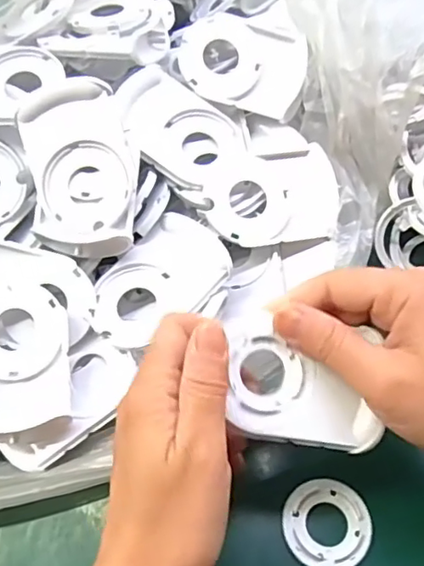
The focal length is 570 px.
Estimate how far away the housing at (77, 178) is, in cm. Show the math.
Endpoints: (70, 77), (96, 259)
Real size ≈ 10.6 cm
Size in pixels = √((96 − 70)² + (259 − 77)²) = 184 px
Distance = focal length × real size ÷ size in pixels = 570 × 10.6 ÷ 184 = 32.8 cm
